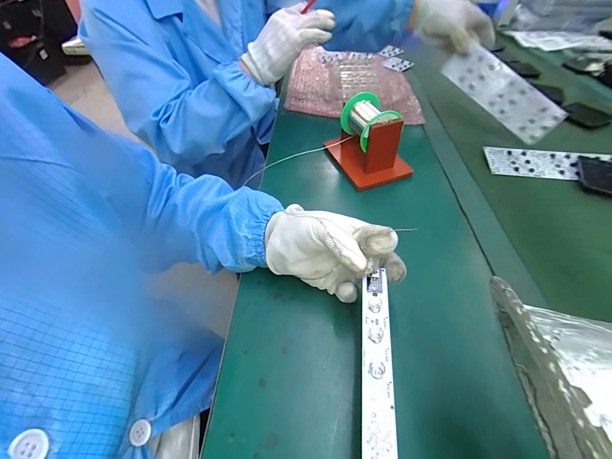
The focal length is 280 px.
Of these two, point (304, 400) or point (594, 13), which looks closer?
point (304, 400)

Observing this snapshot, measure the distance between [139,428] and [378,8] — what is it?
70.4 centimetres

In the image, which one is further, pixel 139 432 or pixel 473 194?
pixel 473 194

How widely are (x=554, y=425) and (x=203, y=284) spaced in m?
1.22

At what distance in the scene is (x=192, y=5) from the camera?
0.52 meters

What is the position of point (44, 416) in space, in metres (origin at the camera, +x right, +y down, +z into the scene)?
(-0.156, 0.111, 0.166)

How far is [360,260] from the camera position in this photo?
248 mm

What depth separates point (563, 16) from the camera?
0.98 metres

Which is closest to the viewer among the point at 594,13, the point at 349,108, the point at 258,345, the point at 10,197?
the point at 10,197

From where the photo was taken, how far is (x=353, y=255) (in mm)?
250

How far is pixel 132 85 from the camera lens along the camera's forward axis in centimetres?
47.5

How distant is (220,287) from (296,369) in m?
1.05

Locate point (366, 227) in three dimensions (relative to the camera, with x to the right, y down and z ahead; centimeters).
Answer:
(6.2, -0.2, 28.4)

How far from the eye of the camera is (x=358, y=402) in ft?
0.80

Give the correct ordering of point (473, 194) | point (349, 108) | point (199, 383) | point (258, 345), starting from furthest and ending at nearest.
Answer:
1. point (349, 108)
2. point (473, 194)
3. point (199, 383)
4. point (258, 345)

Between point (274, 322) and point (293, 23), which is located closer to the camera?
point (274, 322)

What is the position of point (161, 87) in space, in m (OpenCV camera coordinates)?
(-0.247, -0.243, 0.478)

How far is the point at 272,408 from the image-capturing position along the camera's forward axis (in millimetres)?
246

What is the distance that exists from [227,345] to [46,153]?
0.21 metres

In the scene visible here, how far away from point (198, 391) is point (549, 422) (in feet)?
1.15

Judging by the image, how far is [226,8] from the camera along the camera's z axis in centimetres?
57.4

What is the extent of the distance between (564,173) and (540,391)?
1.400 feet

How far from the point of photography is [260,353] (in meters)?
0.28
